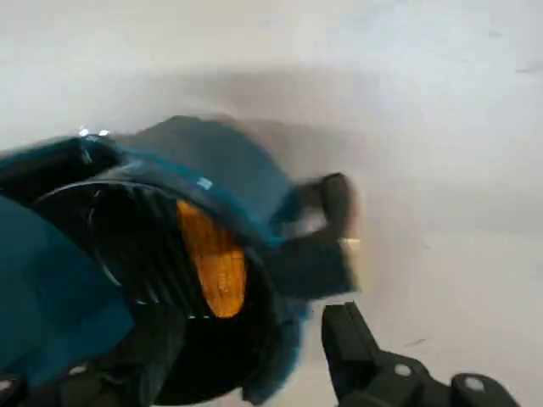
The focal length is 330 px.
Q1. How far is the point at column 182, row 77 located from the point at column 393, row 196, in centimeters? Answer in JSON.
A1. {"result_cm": 20.8}

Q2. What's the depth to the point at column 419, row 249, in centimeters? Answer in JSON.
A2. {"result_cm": 30.3}

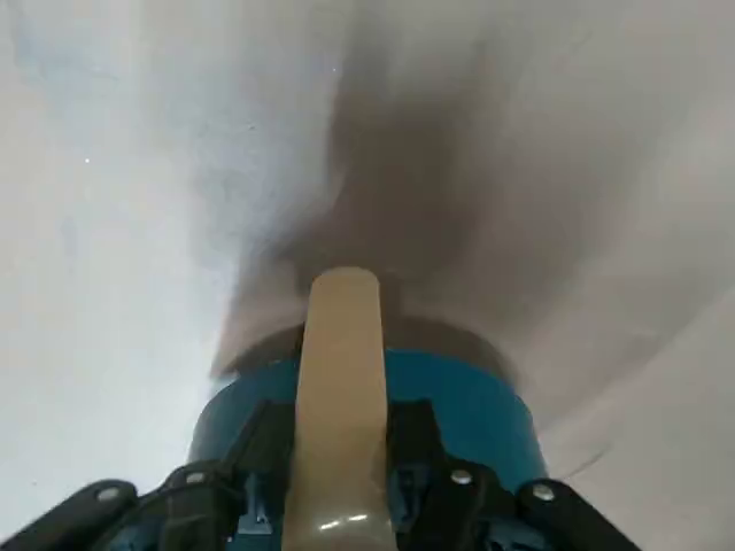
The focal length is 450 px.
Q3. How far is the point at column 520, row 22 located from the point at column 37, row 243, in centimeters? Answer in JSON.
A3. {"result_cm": 23.5}

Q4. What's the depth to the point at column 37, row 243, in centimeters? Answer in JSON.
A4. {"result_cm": 21.3}

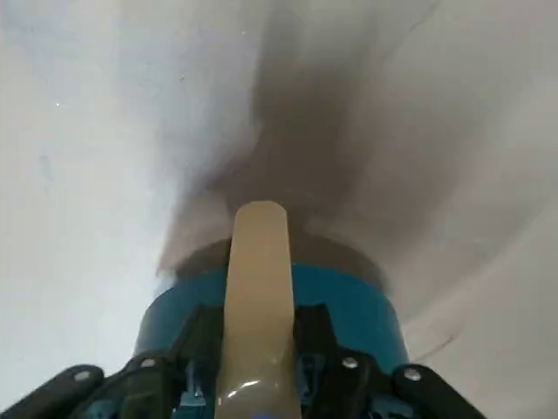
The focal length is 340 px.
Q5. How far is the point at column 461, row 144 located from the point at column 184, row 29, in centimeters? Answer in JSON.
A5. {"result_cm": 17.7}

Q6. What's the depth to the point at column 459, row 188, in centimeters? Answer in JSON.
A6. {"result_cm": 23.8}

